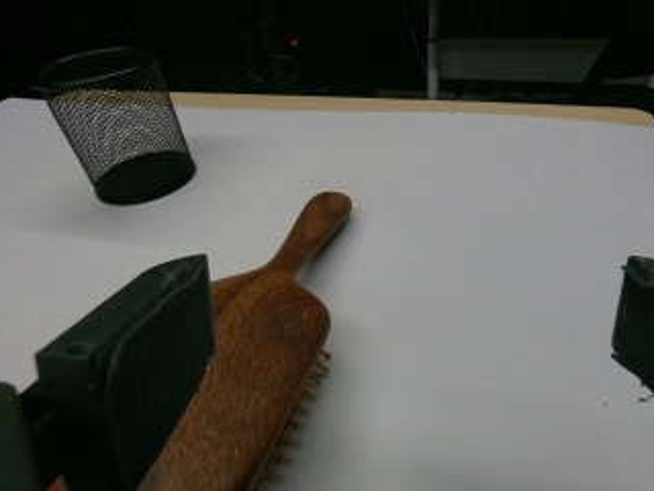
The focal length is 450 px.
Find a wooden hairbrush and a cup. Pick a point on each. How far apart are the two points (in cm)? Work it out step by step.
Wooden hairbrush: at (270, 314), depth: about 19.1 cm
Cup: at (101, 86), depth: about 29.7 cm
Gap across the image: about 19.4 cm
Depth gap = 29.7 - 19.1 = 10.6 cm
Straight-line distance = sqrt(gap across the image^2 + depth gap^2) = sqrt(19.4^2 + 10.6^2) = 22.1 cm
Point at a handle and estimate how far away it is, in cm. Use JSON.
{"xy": [323, 213], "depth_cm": 27.9}
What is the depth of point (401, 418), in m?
0.192
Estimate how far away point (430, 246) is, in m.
0.280
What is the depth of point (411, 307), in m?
0.241
